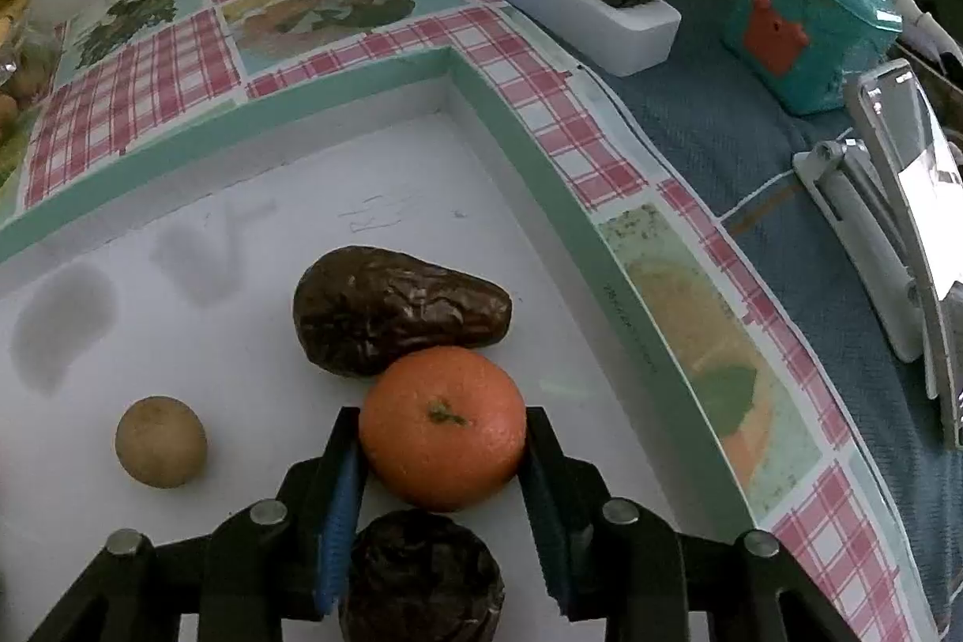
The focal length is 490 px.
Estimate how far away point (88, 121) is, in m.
0.191
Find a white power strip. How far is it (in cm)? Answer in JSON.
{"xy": [578, 1], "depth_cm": 19.2}
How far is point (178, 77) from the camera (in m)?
0.198
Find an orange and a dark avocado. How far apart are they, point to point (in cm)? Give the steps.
Orange: pixel (442, 439), depth ≈ 9.8 cm
Dark avocado: pixel (396, 319), depth ≈ 11.5 cm
Gap across the image ≈ 2.7 cm
Depth gap = 11.5 - 9.8 = 1.7 cm
Total distance = sqrt(gap across the image^2 + depth gap^2) = sqrt(2.7^2 + 1.7^2) = 3.2 cm
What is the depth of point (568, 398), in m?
0.133
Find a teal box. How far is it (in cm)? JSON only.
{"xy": [811, 52], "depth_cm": 16.6}
